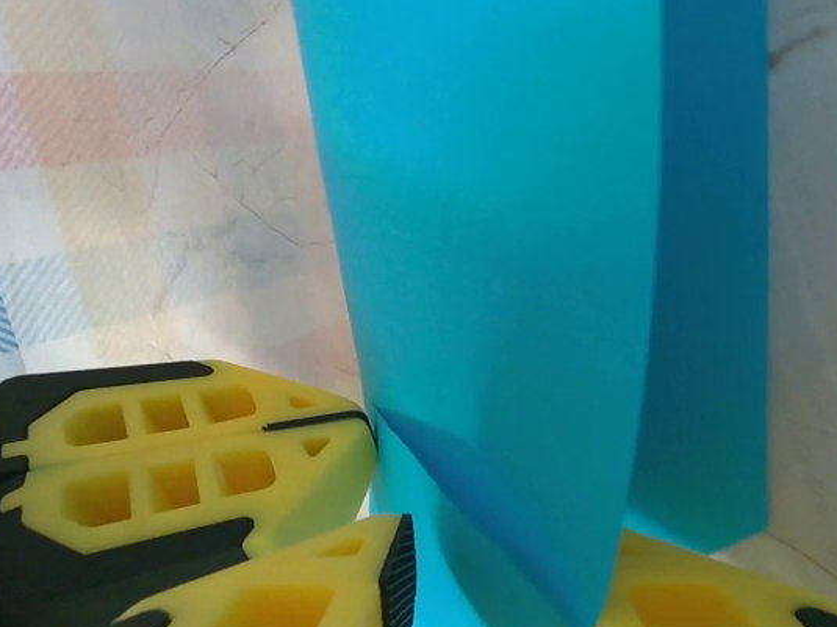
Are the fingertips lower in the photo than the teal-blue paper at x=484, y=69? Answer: Yes.
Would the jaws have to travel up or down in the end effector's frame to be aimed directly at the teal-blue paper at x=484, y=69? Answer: Up.
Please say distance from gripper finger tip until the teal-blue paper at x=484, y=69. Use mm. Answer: Approx. 67 mm.
